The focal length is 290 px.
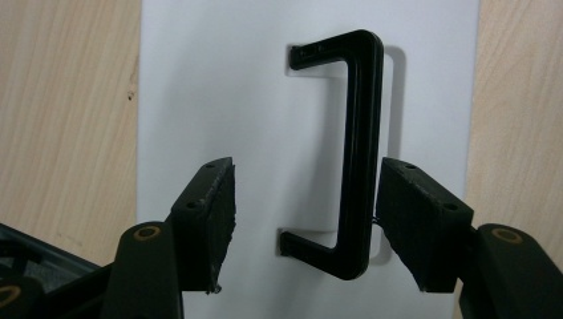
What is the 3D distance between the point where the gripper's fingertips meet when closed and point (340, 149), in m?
0.043

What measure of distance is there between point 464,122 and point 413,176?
0.079 m

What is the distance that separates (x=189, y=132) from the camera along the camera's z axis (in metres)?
0.155

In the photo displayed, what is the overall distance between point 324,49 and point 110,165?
160 millimetres

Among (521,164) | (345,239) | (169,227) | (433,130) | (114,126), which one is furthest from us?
(114,126)

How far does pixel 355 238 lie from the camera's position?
12.1cm

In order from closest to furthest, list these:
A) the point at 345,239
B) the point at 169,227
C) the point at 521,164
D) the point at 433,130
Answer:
1. the point at 169,227
2. the point at 345,239
3. the point at 433,130
4. the point at 521,164

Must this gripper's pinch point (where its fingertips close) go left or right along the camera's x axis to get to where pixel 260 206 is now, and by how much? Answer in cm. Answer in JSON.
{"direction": "left", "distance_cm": 2.1}

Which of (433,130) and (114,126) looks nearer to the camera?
(433,130)

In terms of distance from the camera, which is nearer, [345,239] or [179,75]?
[345,239]

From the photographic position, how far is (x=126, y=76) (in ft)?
0.621

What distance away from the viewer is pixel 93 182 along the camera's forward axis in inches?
7.79

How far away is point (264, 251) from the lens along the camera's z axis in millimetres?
155

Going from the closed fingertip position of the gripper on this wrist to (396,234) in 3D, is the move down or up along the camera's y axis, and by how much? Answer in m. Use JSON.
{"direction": "down", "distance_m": 0.017}

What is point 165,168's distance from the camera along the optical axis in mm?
158

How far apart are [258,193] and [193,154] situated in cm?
4.1

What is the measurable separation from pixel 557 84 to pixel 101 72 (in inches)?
10.88

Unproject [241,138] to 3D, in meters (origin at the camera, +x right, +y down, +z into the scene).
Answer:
(-0.021, -0.011, 0.153)

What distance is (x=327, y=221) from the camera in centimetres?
15.1

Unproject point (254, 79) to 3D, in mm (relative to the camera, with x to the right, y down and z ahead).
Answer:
(-13, -42, 150)

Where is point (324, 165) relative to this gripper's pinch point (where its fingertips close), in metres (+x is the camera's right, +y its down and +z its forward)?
(0.012, -0.003, 0.037)

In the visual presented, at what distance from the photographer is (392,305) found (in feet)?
0.495

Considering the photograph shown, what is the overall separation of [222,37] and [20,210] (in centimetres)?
19.6

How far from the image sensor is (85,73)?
19.3cm

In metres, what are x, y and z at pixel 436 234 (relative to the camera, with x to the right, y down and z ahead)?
(0.039, 0.019, 0.071)

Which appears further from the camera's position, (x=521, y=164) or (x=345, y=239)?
(x=521, y=164)

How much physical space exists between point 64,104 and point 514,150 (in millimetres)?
288
